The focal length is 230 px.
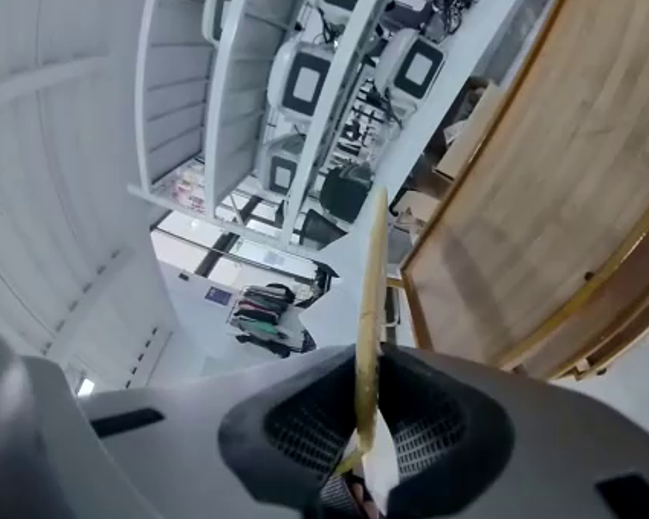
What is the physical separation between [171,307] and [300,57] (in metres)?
3.87

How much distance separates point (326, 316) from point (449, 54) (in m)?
1.09

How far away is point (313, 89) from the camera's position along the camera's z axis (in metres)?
0.77

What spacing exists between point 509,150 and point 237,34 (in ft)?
3.10

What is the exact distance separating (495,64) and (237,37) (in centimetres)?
137.5

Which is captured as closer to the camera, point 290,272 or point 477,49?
point 477,49

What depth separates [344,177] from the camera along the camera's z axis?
119.3cm

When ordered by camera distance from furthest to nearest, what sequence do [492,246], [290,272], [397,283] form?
[290,272]
[397,283]
[492,246]

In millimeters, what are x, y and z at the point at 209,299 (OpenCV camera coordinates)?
(-2118, 758, 4224)

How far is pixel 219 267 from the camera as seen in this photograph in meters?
5.07

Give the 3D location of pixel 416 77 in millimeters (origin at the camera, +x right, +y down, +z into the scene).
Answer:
(342, -738, 713)

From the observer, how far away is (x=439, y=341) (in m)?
0.32

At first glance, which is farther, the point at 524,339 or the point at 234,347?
the point at 234,347

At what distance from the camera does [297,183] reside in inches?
37.77

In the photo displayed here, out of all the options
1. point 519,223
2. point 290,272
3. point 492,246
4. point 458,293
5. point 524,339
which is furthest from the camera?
point 290,272

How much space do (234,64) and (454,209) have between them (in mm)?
1005

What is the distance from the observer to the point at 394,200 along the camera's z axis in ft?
3.33

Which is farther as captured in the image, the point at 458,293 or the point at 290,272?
the point at 290,272

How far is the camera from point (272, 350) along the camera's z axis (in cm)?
384.4

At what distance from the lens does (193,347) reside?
3.58 metres

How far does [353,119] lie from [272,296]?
4329mm

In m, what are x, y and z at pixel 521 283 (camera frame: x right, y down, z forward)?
(0.213, 0.032, 0.198)

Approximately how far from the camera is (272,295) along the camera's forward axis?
13.667 ft
